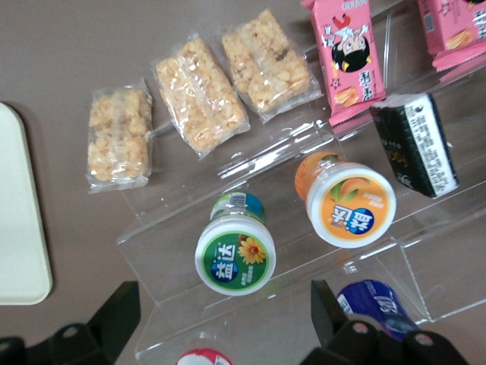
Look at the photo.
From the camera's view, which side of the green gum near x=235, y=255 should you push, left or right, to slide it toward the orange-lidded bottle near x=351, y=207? left
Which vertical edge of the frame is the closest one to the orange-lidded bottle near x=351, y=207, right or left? right
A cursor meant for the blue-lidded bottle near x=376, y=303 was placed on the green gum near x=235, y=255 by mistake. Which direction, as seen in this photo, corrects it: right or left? right
